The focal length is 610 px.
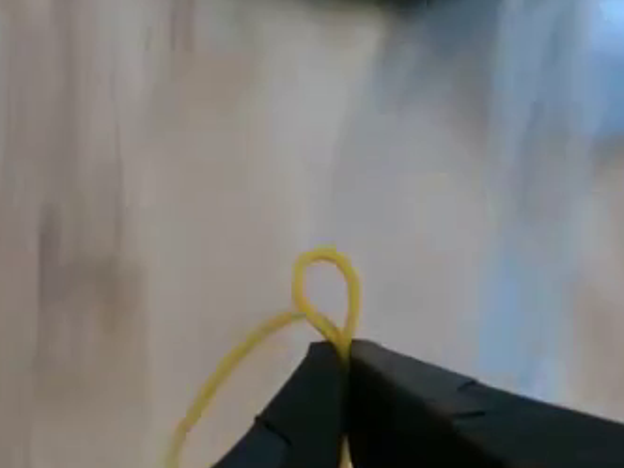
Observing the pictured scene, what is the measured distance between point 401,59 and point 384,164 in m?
0.128

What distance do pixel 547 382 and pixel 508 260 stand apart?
83mm

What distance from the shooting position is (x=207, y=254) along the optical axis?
11.32 inches

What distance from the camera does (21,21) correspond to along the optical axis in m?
0.333

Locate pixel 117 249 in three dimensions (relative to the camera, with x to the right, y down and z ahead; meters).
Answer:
(-0.087, 0.007, 0.269)

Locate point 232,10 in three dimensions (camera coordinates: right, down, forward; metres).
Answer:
(-0.056, -0.153, 0.423)

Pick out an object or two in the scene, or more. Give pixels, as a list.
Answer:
- yellow rubber band (314, 299)

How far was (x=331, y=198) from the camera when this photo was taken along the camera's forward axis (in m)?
0.347

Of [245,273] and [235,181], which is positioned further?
[235,181]

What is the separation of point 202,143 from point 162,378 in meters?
0.141

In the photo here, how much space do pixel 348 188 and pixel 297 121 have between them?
0.184 ft

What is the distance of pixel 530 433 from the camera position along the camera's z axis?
0.061m

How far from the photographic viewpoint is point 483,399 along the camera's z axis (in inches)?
2.93

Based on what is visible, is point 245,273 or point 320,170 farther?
point 320,170

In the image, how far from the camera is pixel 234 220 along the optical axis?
0.307 metres

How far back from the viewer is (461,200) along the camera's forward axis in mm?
396

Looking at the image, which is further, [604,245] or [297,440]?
[604,245]

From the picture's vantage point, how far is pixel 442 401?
0.074 metres
